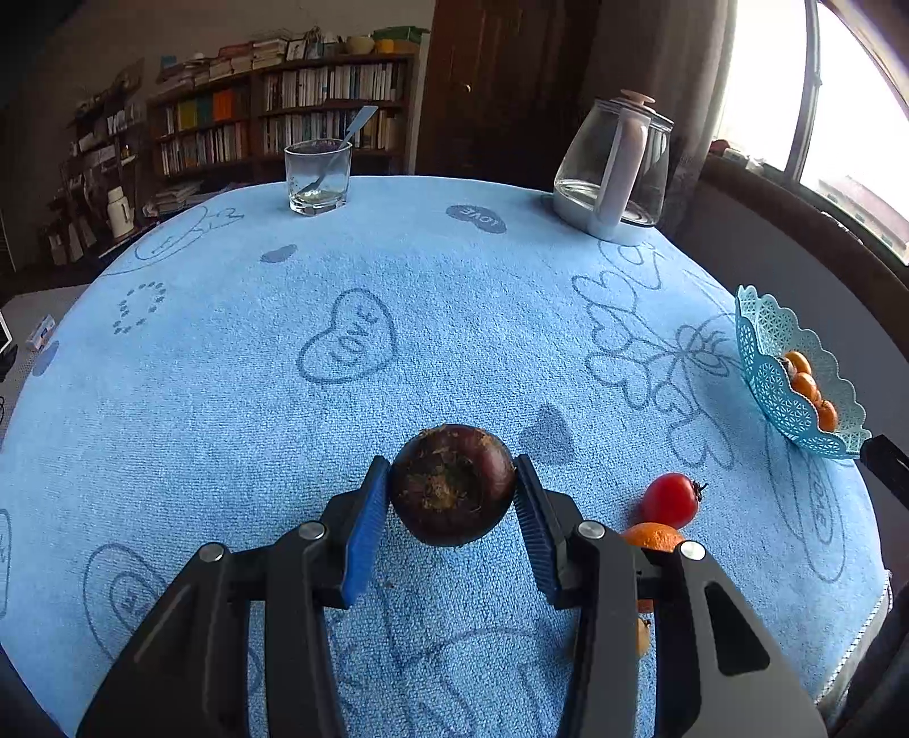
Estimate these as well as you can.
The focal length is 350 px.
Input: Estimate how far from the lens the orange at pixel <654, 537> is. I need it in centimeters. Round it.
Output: About 11 centimeters
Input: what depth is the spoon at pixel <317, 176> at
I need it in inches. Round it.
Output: About 12 inches
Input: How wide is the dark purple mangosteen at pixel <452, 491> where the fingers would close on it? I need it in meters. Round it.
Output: About 0.04 meters
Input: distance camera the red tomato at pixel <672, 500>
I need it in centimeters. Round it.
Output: About 13 centimeters
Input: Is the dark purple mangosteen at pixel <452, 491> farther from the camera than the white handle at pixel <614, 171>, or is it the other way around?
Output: The white handle
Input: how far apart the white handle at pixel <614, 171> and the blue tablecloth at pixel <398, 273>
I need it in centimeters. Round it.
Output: About 25 centimeters
